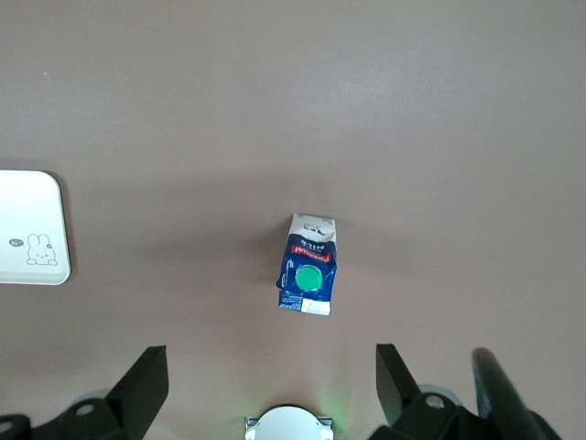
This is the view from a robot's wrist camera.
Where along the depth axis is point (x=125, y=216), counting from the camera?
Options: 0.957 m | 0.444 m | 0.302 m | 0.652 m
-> 0.652 m
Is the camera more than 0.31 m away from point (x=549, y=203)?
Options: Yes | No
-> Yes
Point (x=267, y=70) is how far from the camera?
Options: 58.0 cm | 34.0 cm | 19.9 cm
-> 58.0 cm
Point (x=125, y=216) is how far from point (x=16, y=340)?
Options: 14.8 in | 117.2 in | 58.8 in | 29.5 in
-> 14.8 in
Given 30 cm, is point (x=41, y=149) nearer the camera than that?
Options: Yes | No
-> No
